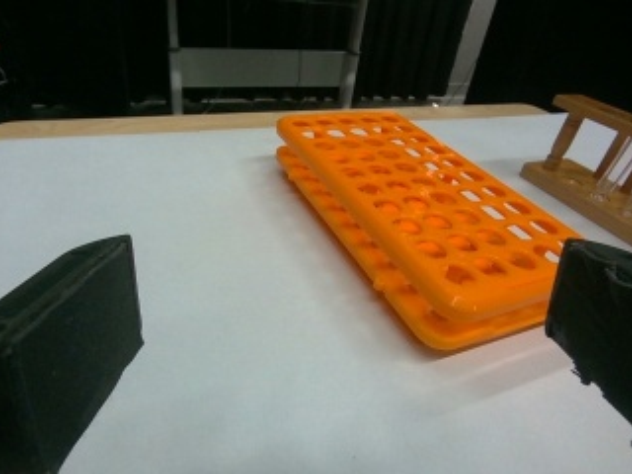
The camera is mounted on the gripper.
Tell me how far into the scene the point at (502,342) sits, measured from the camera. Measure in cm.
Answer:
roughly 25.7 cm
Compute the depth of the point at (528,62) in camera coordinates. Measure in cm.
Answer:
roughly 142.9 cm
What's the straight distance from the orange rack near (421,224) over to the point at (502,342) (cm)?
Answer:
roughly 8.5 cm
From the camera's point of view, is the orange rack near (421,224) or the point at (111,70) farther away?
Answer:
the point at (111,70)
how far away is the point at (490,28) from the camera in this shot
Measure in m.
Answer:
roughly 1.495 m
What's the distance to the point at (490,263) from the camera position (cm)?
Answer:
roughly 24.1 cm
